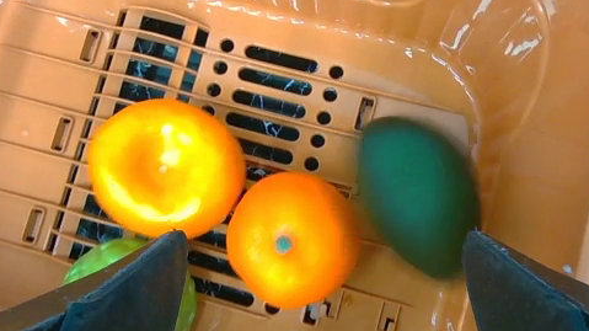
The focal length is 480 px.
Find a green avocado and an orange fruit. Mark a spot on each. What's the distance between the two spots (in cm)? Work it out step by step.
Green avocado: pixel (418, 190), depth ≈ 25.9 cm
Orange fruit: pixel (293, 235), depth ≈ 25.0 cm
Offset in the image plane ≈ 7.1 cm
Depth offset = 25.9 - 25.0 = 0.9 cm
Distance = √(offset in the image plane² + depth offset²) = √(7.1² + 0.9²) = 7.2 cm
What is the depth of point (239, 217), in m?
0.261
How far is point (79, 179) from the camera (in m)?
0.319
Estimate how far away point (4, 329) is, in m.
0.076
